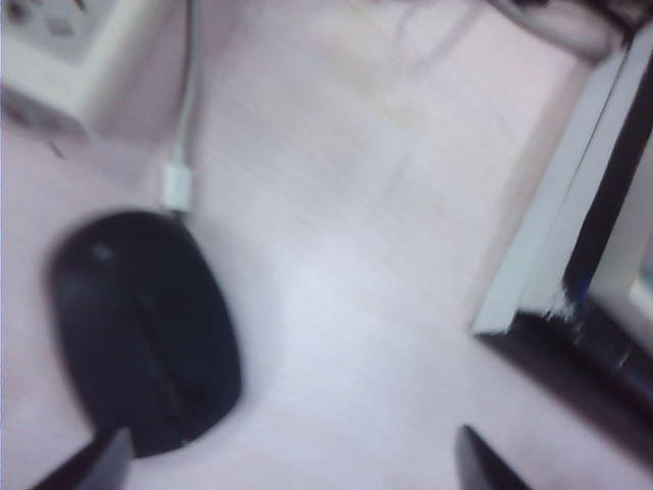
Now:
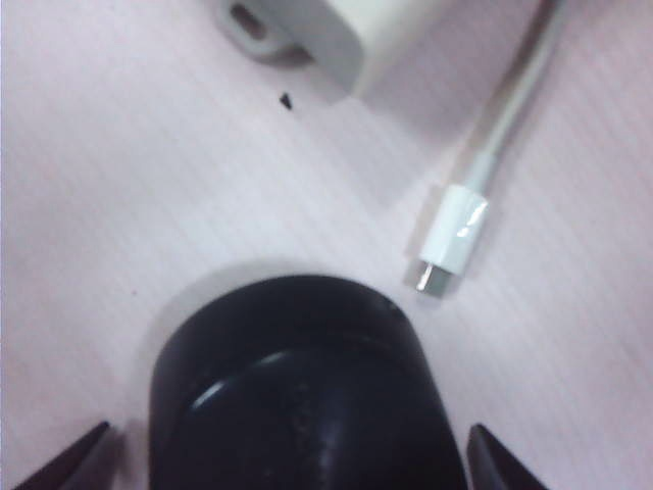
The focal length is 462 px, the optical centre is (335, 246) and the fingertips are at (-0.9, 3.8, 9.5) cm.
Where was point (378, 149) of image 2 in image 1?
[119, 159]
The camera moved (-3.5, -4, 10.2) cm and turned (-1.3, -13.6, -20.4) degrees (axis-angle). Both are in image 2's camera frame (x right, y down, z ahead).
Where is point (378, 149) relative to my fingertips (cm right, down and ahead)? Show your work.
Same point in image 1: (119, 159)
Lens distortion: small
Without the rotation = (119, 159) rotated by (1.3, 13.6, 20.4) degrees = (280, 107)
Shift in x = 280 − 378 = -98 px
Pixels from centre = 280 − 335 = -55 px
Depth = (focal length × move right − pixels from centre × move ahead) / shift = (462 × (-3.5) − (-55) × 10.2) / (-98) = (-1617 − (-561)) / (-98) = -1056 / (-98) = 10.8 cm
Right of the camera = (x − centre x) × depth / focal length = (378 − 335) × 10.8 / 462 = 1.0 cm
Down from the camera = (y − centre y) × depth / focal length = (149 − 246) × 10.8 / 462 = -2.3 cm
From the fingertips = (right, down, depth) − fingertips = (1.0, -2.3, 10.8) − (-0.9, 3.8, 9.5) = (1.9, -6.1, 1.3) cm
Would the fingertips close on that exact spot? no
